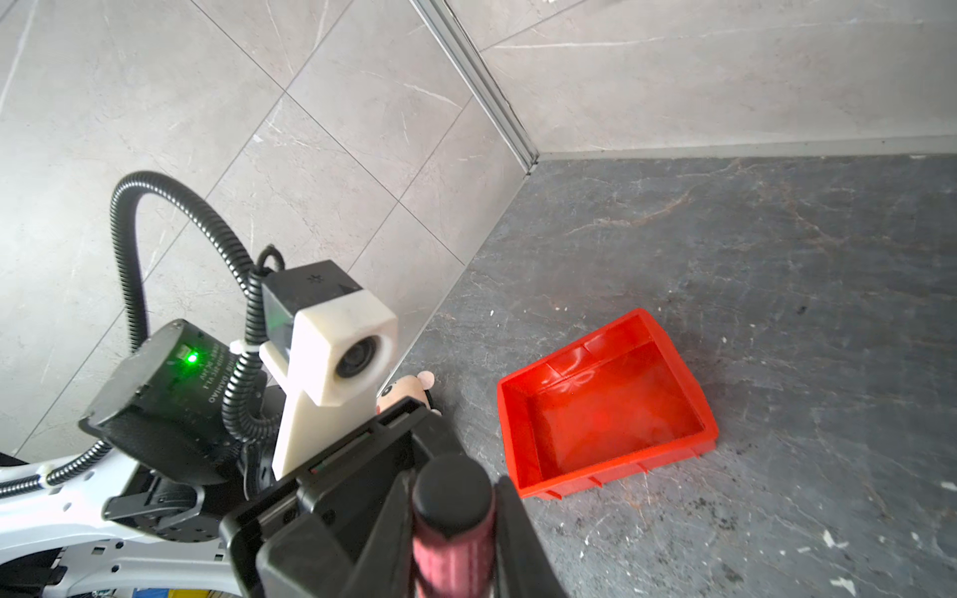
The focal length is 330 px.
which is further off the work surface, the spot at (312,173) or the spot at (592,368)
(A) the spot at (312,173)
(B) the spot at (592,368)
A
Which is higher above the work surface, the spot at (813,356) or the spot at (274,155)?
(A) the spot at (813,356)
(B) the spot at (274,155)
B
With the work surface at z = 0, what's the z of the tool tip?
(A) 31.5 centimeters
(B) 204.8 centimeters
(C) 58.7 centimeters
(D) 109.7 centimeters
A
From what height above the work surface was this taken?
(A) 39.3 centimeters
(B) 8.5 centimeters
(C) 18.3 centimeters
A
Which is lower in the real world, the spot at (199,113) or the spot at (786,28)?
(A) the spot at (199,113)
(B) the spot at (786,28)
B
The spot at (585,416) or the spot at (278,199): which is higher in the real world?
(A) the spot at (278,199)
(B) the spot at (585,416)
A
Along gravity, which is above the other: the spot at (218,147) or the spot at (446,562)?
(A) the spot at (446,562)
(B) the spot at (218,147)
B
